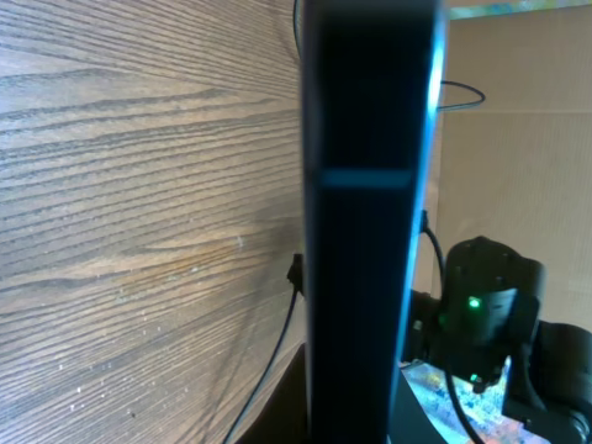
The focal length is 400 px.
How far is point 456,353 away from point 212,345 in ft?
0.700

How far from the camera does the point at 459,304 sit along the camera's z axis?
27.8 cm

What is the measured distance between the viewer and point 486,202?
92.5 cm

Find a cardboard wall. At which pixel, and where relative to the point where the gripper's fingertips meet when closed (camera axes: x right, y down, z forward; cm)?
[554, 148], offset (56.4, -19.7, 73.8)

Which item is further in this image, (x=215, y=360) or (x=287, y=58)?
(x=287, y=58)

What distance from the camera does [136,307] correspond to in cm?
30.2

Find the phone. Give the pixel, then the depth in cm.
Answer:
[369,184], 4.5 cm

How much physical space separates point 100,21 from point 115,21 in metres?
0.010

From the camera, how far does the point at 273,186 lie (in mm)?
420

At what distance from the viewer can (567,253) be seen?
2.775 feet

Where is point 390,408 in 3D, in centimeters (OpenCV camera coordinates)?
(1.5, 3.0, 6.2)

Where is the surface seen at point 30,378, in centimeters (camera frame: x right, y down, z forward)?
(-15.5, 9.2, 24.9)

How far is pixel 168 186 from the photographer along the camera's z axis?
0.313 metres

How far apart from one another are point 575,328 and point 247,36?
0.378m

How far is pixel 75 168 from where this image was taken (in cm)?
25.6

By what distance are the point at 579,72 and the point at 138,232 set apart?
927mm

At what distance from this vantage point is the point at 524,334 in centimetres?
27.6

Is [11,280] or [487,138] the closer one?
[11,280]
